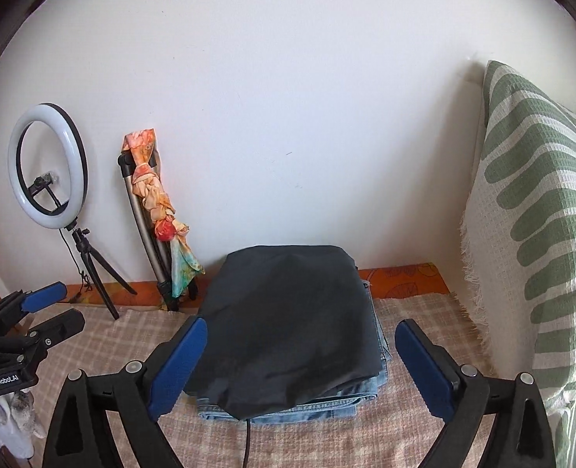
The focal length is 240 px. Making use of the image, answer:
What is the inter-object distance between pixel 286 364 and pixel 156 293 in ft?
1.222

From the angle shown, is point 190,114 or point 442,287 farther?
point 442,287

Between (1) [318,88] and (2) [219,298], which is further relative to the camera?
(2) [219,298]

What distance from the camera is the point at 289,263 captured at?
0.380 meters

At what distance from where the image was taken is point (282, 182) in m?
0.366

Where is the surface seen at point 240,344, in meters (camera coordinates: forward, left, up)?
(0.267, 0.059, -0.134)

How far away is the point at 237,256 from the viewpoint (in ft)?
1.379

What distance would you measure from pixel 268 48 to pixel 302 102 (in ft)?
0.314

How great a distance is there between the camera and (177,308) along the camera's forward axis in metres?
0.408

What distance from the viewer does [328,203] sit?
0.383m

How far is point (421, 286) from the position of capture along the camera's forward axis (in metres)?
0.394

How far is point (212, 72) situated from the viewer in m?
0.272

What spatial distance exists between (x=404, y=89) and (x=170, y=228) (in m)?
0.406

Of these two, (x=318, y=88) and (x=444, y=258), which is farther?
(x=444, y=258)

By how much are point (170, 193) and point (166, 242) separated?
8.5cm

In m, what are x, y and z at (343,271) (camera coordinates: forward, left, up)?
(0.312, -0.074, -0.050)

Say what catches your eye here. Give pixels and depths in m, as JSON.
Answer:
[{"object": "checked woven blanket", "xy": [413, 439], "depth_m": 0.175}]

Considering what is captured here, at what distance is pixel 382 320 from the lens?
0.339 m
